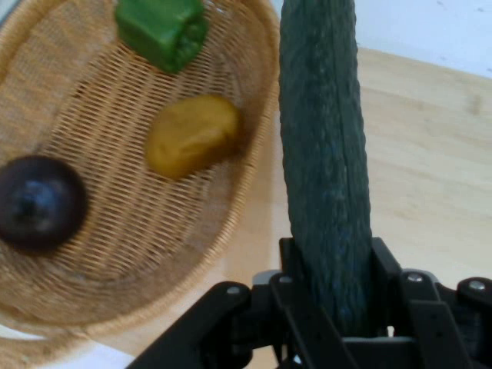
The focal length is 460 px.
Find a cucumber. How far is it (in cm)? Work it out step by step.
Pixel: (321, 131)
Edge pixels: (284, 171), (366, 165)
Size in pixels = √((366 − 284)² + (171 − 165)²) = 82 px
Real size ≈ 3.0 cm
Depth = focal length × real size ÷ size in pixels = 460 × 3.0 ÷ 82 = 16.8 cm
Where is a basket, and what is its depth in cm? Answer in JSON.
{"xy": [81, 98], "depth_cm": 47.5}
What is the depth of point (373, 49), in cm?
47.3
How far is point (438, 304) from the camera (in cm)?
11.3
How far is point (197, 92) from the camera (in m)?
0.46
